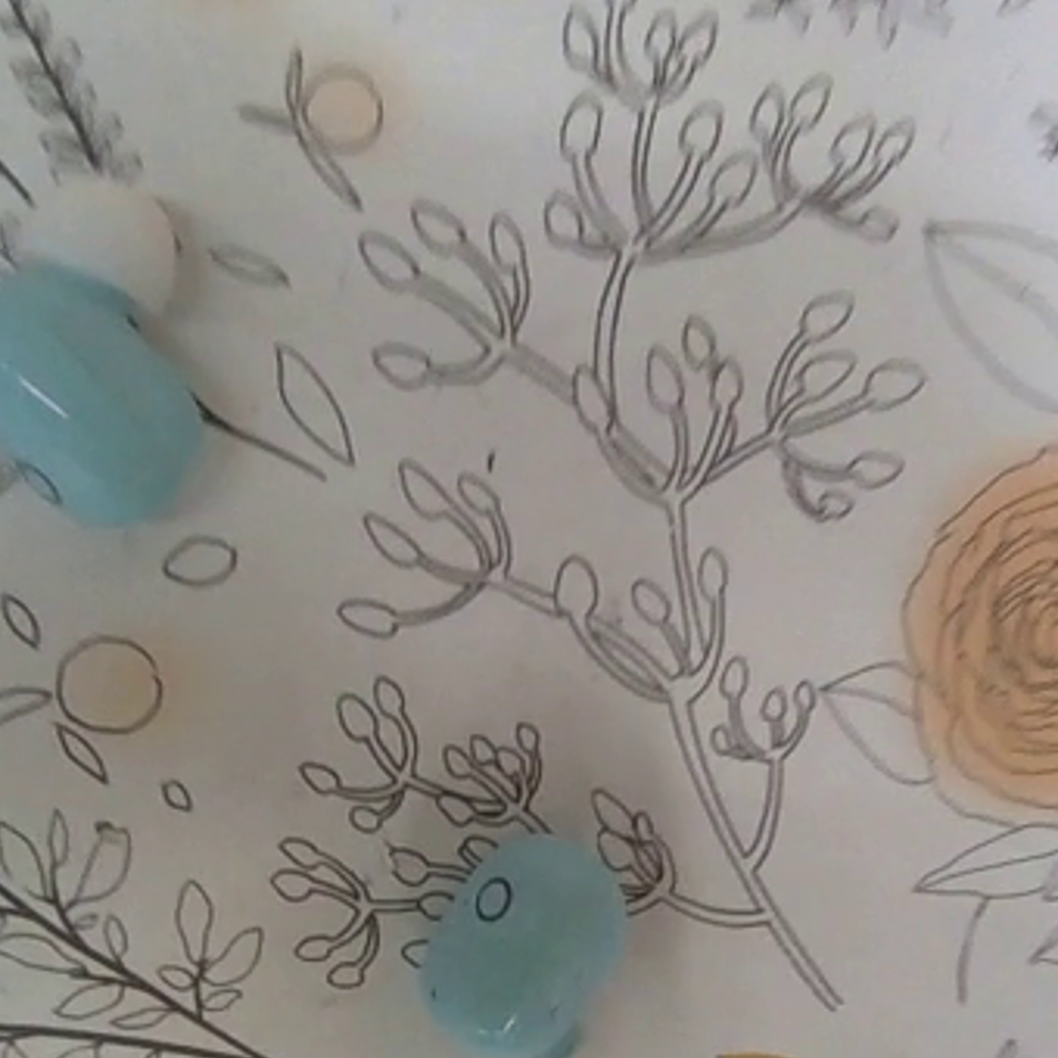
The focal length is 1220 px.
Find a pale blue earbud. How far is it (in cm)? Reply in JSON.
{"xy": [60, 378], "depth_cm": 9.3}
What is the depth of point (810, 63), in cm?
11.3
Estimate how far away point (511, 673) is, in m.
0.12
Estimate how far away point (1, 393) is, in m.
0.09
